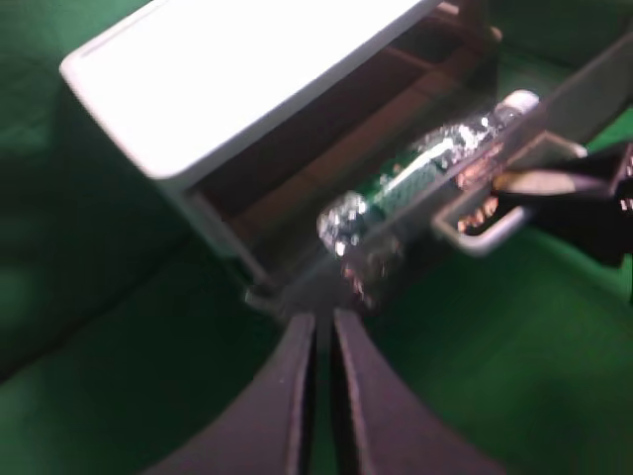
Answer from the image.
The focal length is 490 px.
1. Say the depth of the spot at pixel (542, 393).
~0.460 m
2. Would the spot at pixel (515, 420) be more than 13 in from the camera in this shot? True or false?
True
